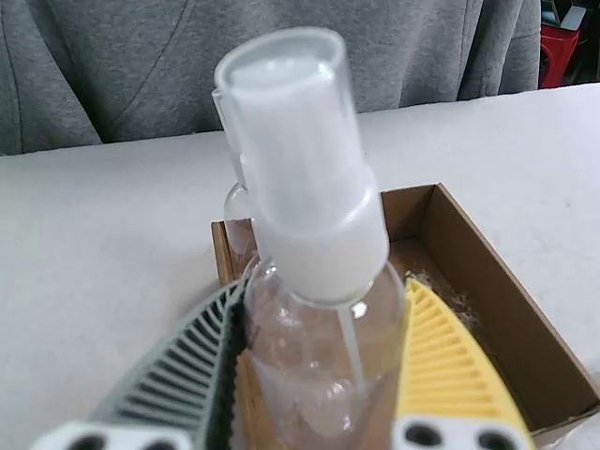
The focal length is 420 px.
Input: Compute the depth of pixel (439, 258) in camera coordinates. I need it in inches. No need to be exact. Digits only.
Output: 12
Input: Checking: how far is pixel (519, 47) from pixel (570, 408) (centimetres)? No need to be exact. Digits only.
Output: 43
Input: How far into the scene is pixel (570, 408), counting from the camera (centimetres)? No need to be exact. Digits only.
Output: 21
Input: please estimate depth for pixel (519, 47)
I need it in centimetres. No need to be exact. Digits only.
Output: 50
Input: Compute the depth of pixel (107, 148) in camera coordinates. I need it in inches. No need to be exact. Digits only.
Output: 18
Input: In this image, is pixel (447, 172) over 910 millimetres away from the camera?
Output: nope
